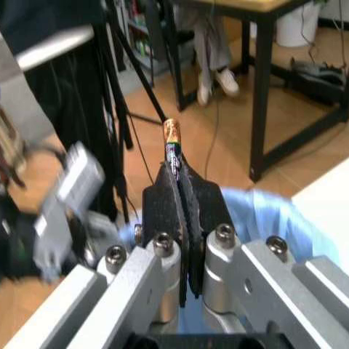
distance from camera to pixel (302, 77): 183cm
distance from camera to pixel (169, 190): 12cm
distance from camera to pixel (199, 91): 207cm
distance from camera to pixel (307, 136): 160cm
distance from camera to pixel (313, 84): 177cm
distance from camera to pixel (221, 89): 221cm
